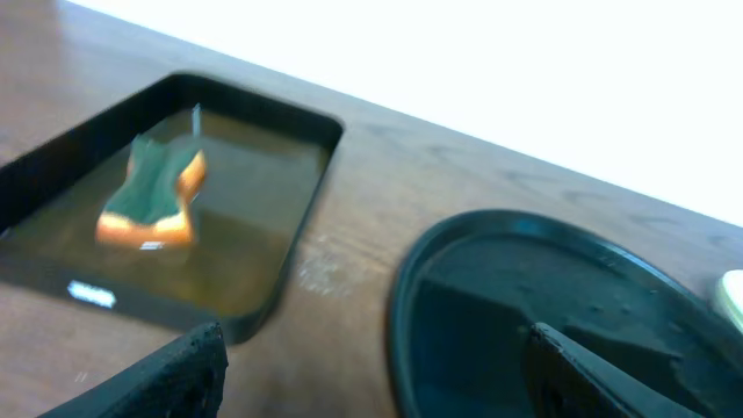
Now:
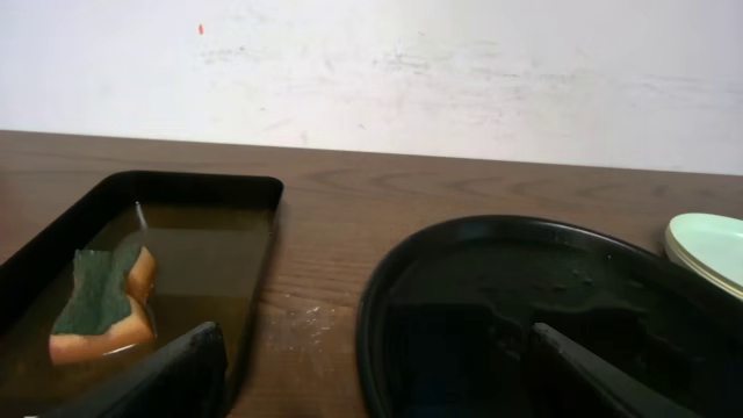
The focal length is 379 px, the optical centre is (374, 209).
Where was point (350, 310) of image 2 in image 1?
[385, 270]
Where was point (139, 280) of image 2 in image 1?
[188, 183]
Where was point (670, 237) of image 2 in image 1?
[721, 289]
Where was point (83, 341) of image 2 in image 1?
[128, 227]
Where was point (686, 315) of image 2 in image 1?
[722, 372]
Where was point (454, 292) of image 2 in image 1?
[491, 281]
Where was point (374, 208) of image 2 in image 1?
[425, 176]
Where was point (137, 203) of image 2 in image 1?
[197, 106]
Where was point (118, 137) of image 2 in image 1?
[185, 37]
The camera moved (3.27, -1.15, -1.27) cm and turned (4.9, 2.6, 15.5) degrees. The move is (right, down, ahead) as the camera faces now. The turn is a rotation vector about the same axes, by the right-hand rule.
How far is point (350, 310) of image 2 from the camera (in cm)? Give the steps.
Same point in image 1: (385, 270)
Lens distortion: small
Without the rotation = (385, 270) rotated by (-4.9, -2.6, -15.5) degrees = (389, 300)
Parallax in x = 389 − 350 = 39 px
Pixels from centre = 389 − 374 = 15 px
Depth = (focal length × move right − pixels from centre × move ahead) / parallax = (379 × 3.27 − 15 × (-1.27)) / 39 = (1239.33 − (-19.05)) / 39 = 1258.38 / 39 = 32.3 cm
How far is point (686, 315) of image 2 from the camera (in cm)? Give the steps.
Same point in image 1: (722, 372)
Lens distortion: small
Without the rotation = (722, 372) rotated by (-4.9, -2.6, -15.5) degrees = (735, 306)
Parallax in x = 735 − 686 = 49 px
Pixels from centre = 735 − 374 = 361 px
Depth = (focal length × move right − pixels from centre × move ahead) / parallax = (379 × 3.27 − 361 × (-1.27)) / 49 = (1239.33 − (-458.47)) / 49 = 1697.8 / 49 = 34.6 cm
